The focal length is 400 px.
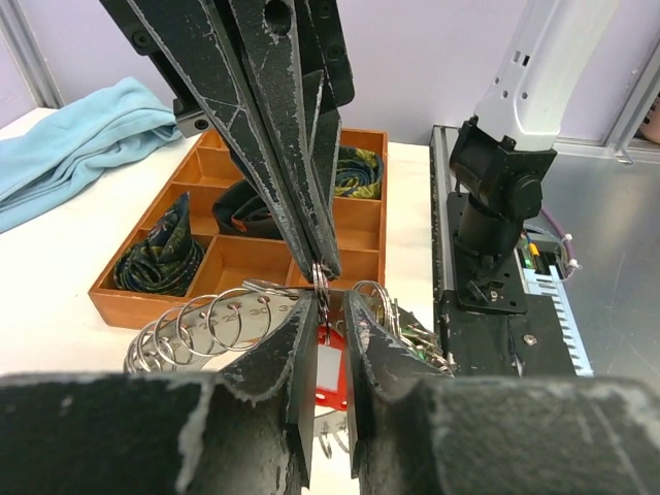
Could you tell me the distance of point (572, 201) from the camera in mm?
548

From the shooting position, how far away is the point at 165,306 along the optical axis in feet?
1.140

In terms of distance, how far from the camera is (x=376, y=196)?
1.541 ft

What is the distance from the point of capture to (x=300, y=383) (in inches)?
3.02

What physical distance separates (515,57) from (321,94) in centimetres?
25.2

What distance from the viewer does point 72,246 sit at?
18.04 inches

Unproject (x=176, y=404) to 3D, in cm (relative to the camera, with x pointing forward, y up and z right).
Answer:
(3.3, -1.3, -1.3)

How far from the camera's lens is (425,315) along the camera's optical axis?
40.1cm

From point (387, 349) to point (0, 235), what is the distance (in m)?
0.557

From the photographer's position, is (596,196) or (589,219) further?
(596,196)

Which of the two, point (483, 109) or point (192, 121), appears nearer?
point (192, 121)

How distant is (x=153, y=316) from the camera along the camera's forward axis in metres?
0.360

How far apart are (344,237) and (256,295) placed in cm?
31.9

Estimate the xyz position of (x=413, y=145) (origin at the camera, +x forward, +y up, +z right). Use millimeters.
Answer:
(658, 165, 125)

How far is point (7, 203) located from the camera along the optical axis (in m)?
0.483

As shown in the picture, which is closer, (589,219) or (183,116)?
(183,116)

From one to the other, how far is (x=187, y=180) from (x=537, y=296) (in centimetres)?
43.1
